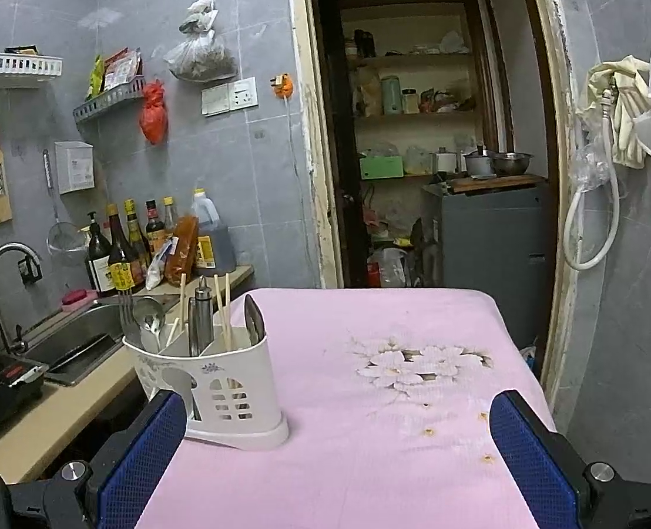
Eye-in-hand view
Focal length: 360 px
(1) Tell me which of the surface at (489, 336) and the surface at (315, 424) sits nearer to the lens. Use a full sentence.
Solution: Of the surface at (489, 336) and the surface at (315, 424), the camera is closer to the surface at (315, 424).
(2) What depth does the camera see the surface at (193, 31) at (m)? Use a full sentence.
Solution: From where the picture was taken, the surface at (193, 31) is about 0.819 m away.
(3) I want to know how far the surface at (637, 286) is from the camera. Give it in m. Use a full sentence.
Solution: The surface at (637, 286) appears at a camera distance of 0.657 m.
